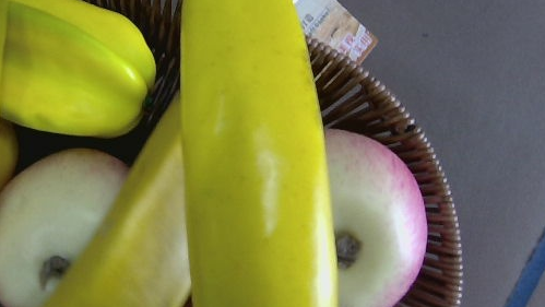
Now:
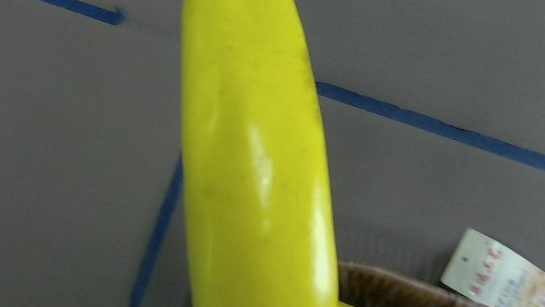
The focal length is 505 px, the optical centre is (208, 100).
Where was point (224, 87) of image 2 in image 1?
moved
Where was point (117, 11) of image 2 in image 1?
out of view
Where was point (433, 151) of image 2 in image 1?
out of view
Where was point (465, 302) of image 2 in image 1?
hidden
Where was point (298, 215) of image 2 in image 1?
moved
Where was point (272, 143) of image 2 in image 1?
moved
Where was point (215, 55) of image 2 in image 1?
moved
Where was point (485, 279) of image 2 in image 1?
hidden
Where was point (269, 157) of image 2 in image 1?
moved
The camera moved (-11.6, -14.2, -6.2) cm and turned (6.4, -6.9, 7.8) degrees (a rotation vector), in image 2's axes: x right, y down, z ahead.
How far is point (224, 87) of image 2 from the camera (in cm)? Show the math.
Match in image 1: it moved, so can't triangulate
Estimated depth ~ 12.2 cm
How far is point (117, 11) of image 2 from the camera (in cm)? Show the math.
Match in image 1: out of view, so can't triangulate
Estimated depth ~ 40.8 cm
